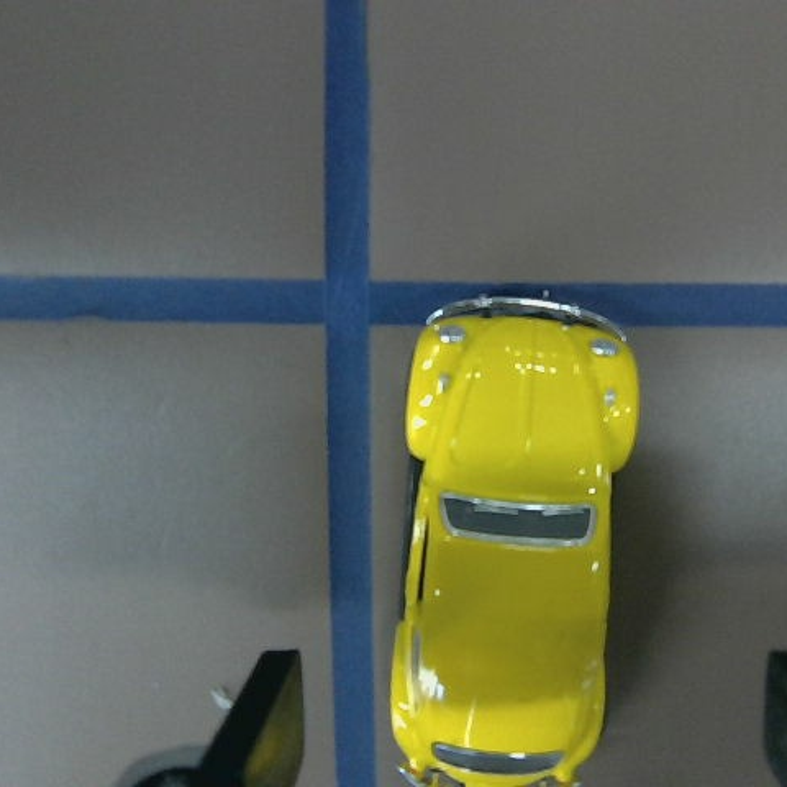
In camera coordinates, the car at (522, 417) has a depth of 148 millimetres.
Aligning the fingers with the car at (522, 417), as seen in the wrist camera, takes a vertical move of 54 millimetres up.
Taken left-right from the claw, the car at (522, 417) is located 2 millimetres left.
